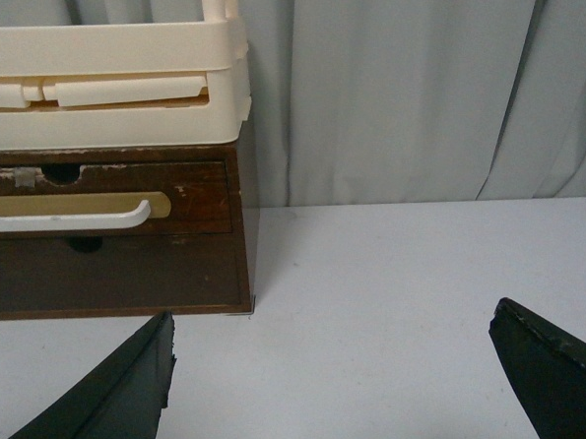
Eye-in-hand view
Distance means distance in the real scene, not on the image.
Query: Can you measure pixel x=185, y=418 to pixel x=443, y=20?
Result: 58.8 centimetres
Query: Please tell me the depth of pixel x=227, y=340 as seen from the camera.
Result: 45.0 centimetres
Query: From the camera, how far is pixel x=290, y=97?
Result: 60.6 centimetres
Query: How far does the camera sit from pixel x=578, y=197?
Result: 74.6 centimetres
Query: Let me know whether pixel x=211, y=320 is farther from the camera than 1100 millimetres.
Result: No
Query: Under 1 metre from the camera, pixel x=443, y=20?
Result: Yes
